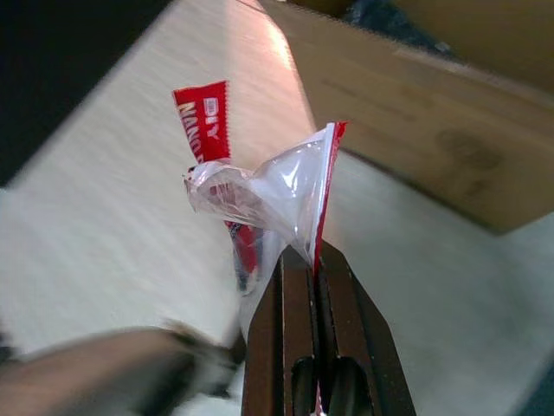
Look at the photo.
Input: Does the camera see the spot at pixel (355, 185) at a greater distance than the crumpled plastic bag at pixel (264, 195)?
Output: yes
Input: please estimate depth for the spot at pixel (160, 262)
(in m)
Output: Roughly 0.771 m from the viewpoint.
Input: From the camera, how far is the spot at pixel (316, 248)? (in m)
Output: It's about 0.089 m away.
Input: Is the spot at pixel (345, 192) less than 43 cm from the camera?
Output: no
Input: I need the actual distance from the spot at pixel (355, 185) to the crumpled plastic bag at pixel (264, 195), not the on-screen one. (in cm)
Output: I'd say 58.9 cm.
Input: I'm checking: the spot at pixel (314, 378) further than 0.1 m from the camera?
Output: no
